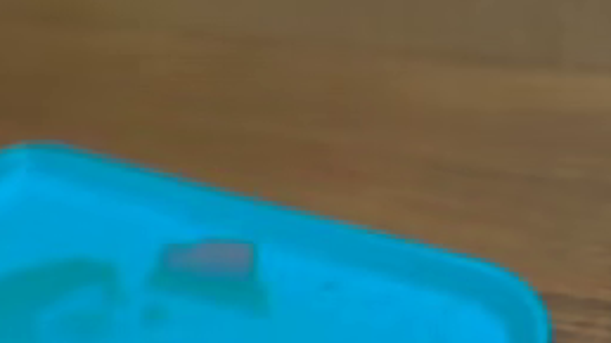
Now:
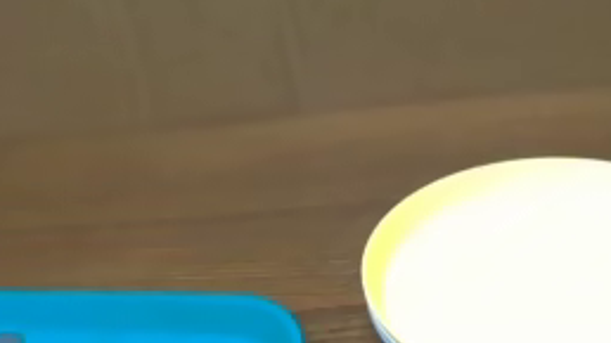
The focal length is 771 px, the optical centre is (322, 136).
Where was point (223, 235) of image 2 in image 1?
[463, 187]
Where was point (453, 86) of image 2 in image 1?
out of view
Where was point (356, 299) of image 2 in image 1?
[609, 295]
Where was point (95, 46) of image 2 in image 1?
out of view
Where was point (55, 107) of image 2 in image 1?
[303, 17]
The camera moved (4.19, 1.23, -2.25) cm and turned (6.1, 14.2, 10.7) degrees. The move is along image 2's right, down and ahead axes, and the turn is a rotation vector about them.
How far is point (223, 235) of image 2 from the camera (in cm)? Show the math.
Match in image 1: (463, 187)
Lens distortion: small
Corrected for the turn = (463, 187) rotated by (-6.1, -14.2, -10.7) degrees = (286, 260)
Parallax in x = 286 − 223 = 63 px
Pixels from centre = 286 − 322 = -36 px
Depth = (focal length × move right − pixels from centre × move ahead) / parallax = (771 × 4.19 − (-36) × (-2.25)) / 63 = (3230.49 − 81) / 63 = 3149.49 / 63 = 50.0 cm
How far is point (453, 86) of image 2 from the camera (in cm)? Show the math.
Match in image 1: out of view, so can't triangulate
Depth by eye ≈ 62.1 cm
